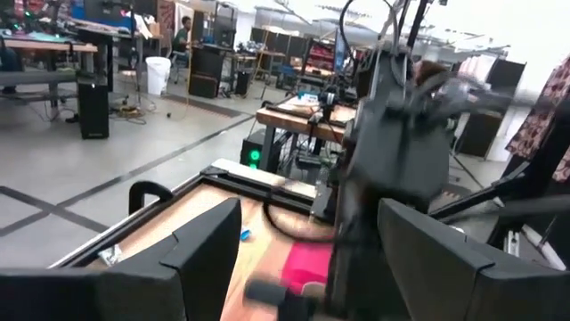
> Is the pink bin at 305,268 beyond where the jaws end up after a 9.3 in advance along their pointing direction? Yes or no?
yes
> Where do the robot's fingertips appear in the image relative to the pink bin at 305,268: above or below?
above
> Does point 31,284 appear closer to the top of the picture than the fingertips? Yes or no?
no
